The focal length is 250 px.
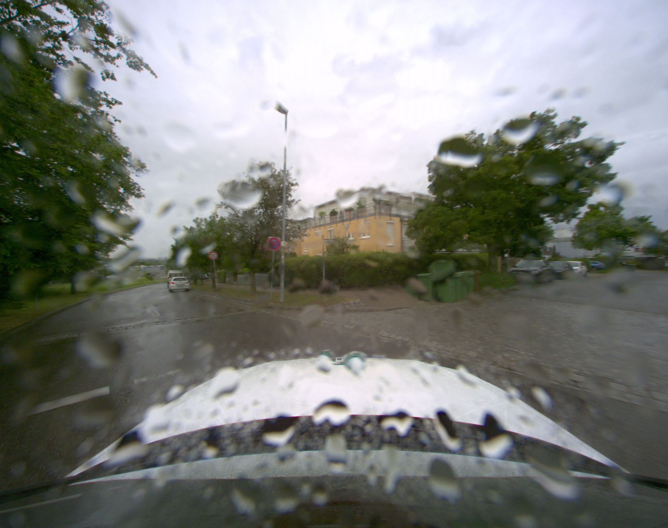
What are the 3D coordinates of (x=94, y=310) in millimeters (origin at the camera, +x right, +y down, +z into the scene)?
(-11065, 2151, 11307)

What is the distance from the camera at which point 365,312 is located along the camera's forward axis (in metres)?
7.83

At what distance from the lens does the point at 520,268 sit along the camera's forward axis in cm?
1659

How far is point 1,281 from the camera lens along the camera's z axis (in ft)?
30.2

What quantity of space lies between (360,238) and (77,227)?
18242 millimetres

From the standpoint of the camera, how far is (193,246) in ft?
65.9

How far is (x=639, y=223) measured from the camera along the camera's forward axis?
30.2 metres

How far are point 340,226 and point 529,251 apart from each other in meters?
20.1

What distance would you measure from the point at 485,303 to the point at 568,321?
110 inches

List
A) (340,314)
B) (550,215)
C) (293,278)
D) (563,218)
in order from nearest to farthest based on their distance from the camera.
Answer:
(340,314) → (563,218) → (550,215) → (293,278)

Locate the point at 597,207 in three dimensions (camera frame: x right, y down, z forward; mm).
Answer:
(34254, -7209, 33127)

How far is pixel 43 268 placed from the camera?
9.55 meters

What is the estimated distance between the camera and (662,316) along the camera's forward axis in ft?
23.9

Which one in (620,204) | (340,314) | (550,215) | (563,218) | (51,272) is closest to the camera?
(340,314)

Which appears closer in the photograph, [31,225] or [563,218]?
[31,225]

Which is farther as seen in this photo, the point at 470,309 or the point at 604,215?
the point at 604,215

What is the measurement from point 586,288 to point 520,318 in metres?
11.9

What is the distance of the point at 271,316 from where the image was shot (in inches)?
307

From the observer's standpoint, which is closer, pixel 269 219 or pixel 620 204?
pixel 269 219

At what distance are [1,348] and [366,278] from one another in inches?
527

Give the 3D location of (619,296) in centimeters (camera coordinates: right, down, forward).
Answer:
(1244, 149, 1108)

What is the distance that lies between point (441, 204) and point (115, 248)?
88.7 ft

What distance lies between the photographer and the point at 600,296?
36.1 feet
